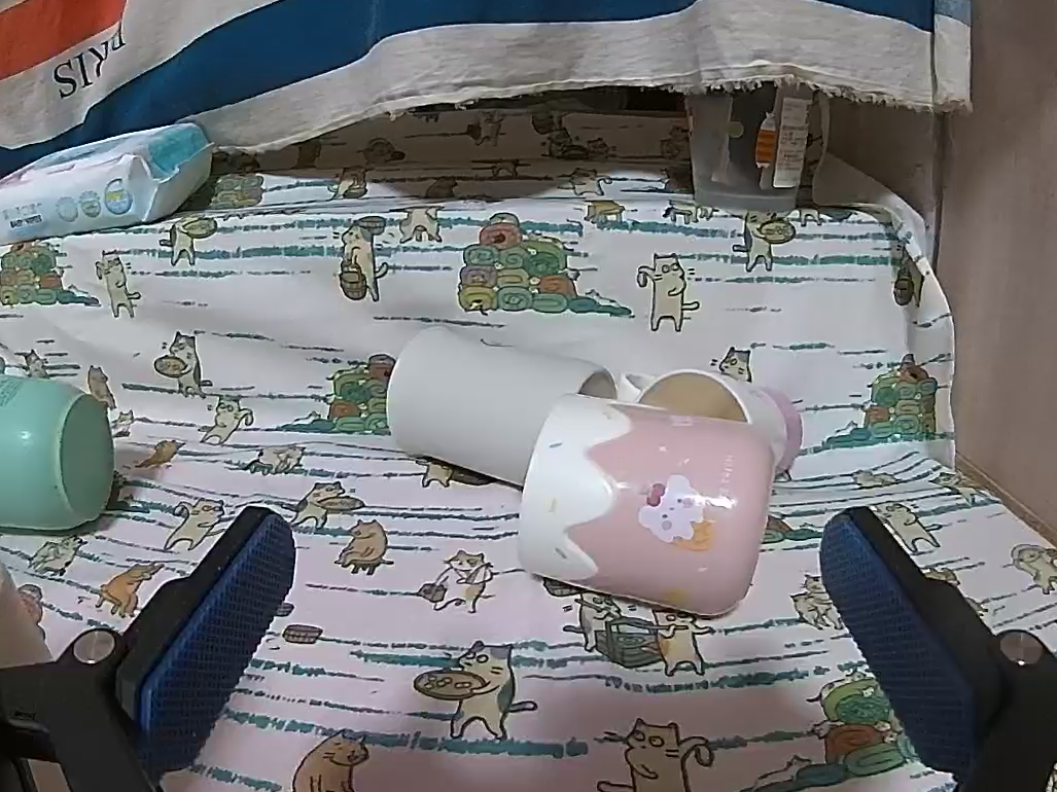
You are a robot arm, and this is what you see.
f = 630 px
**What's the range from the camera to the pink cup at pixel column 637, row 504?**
22.7 centimetres.

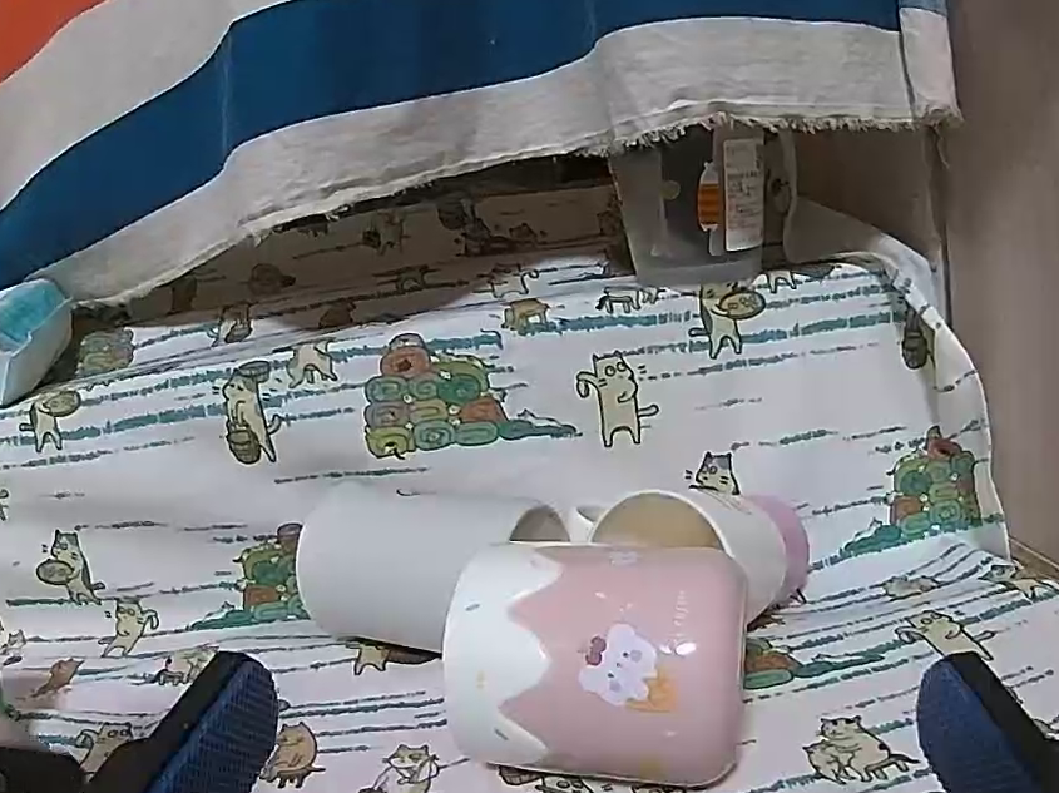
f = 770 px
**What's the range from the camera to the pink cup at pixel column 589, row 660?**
22.7 centimetres.

